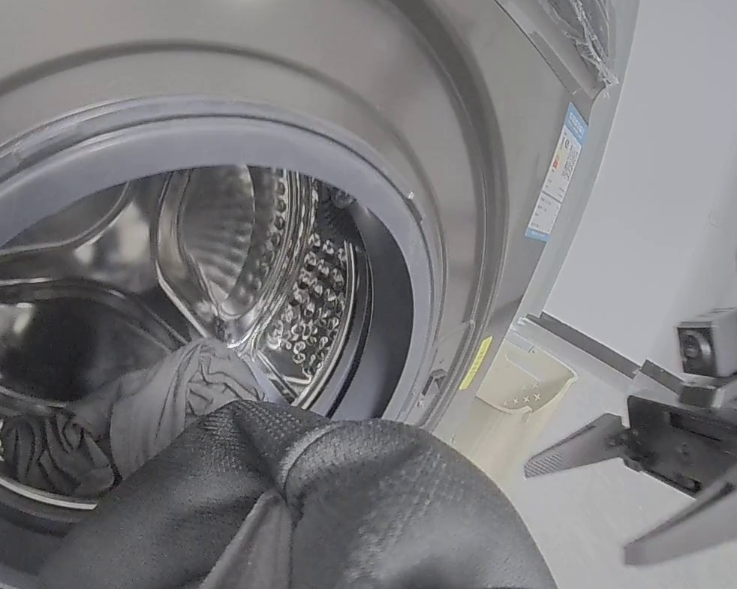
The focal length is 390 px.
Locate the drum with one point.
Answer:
(242, 267)

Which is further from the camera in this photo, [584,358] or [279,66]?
[584,358]

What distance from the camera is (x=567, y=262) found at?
231.7 centimetres

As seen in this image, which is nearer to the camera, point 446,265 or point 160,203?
point 446,265

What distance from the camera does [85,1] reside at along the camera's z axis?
72 mm

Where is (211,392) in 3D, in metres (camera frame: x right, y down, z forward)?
(-0.148, 0.095, 0.348)

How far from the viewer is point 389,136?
17.3 centimetres

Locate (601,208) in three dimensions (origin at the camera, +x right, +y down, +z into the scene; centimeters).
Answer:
(137.7, -48.7, 213.6)

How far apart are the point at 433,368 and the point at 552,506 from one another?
2.845 feet

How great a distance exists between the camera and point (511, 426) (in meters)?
0.60

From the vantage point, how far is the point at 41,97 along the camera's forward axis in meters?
0.08

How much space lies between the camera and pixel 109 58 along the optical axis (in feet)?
0.28

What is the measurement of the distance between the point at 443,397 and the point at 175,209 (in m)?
0.33

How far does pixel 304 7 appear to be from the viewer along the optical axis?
0.12 metres

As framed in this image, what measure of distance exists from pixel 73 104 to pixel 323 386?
0.29 m

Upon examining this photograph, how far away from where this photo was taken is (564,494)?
96.1 cm

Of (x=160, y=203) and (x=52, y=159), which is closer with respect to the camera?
(x=52, y=159)

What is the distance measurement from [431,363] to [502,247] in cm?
10.3
